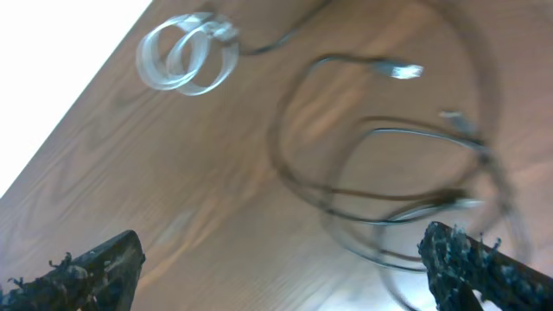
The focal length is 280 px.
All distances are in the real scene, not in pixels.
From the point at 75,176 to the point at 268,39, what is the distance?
16.53 inches

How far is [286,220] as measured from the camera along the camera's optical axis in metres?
0.37

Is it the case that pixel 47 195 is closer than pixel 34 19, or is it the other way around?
pixel 34 19

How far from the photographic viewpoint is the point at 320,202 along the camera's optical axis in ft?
1.16

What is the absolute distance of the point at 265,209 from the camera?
1.239 feet

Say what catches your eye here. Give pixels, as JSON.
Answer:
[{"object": "white cable", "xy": [187, 60]}, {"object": "black cable", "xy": [379, 168]}]

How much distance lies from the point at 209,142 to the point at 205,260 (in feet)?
0.56

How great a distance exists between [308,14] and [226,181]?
25.2 cm

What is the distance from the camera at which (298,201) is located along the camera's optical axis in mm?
363

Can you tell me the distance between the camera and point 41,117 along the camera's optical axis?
1.626ft

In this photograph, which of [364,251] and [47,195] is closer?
[364,251]

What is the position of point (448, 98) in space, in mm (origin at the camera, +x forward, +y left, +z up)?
(310, -194, 62)

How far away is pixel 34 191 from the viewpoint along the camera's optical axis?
538mm

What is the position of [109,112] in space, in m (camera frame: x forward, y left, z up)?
(0.480, 0.284, 0.072)

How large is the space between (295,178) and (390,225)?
4.96 inches

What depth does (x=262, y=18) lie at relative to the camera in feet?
1.28

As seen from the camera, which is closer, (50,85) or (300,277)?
(300,277)

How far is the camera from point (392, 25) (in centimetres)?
33.1
